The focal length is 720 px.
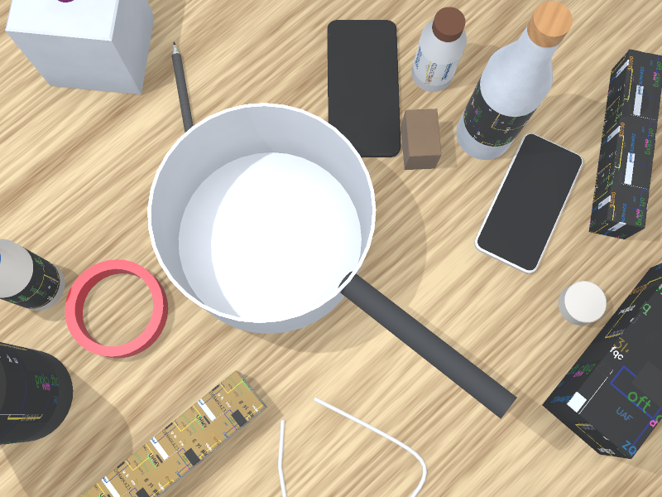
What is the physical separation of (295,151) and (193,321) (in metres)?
0.204

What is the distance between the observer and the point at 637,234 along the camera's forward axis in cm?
74.9

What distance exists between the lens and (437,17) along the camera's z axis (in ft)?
2.239

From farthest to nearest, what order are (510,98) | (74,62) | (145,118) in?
(145,118) → (74,62) → (510,98)

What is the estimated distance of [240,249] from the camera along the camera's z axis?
73.4 centimetres

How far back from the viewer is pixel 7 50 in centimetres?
78.2

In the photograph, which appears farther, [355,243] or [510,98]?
[355,243]

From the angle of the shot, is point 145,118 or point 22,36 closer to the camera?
point 22,36

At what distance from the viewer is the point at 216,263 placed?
730 mm

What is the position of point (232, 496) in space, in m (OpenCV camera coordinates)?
(-0.094, 0.237, 0.684)

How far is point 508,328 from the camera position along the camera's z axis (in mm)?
725

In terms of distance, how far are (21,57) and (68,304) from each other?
0.287 m

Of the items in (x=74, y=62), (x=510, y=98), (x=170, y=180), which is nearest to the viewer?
(x=510, y=98)

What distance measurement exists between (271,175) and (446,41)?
221 mm

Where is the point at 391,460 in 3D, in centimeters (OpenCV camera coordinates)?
(5.9, 20.6, 69.4)

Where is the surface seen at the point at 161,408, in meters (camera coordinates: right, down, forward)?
(-0.166, 0.157, 0.701)

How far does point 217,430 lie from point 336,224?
0.236 m

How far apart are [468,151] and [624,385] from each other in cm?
28.0

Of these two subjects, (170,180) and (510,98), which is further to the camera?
(170,180)

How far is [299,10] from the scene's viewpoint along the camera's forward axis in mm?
800

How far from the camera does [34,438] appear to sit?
2.208 ft

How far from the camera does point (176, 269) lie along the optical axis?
26.88 inches

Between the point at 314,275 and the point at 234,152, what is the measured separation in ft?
0.493
